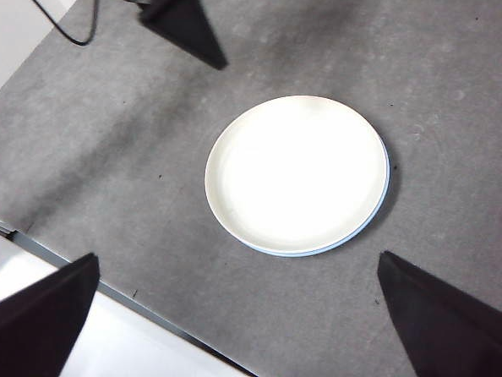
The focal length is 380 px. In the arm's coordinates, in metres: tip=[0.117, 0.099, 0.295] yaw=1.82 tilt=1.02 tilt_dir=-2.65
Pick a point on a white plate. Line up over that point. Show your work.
White plate: pixel (297, 174)
Spot straight below the gripper: (353, 376)
Error right in the picture ≈ -0.028 m
Error up in the picture ≈ 0.209 m
Picture right, in the arm's axes = (cos(yaw), sin(yaw)) = (cos(1.82), sin(1.82)) = (-0.247, 0.969)
Picture up, in the arm's axes = (-sin(yaw), cos(yaw)) = (-0.969, -0.247)
Move = error right × picture right + error up × picture up = -0.028 × (-0.247, 0.969) + 0.209 × (-0.969, -0.247) = (-0.196, -0.079) m
New position = tip + move = (0.117, 0.099) + (-0.196, -0.079) = (-0.079, 0.020) m
Length of the move = √((-0.196)² + (-0.079)²) = 0.211 m
Lined up before moving (within 0.02 m)? 0.211 ≥ 0.02, so no
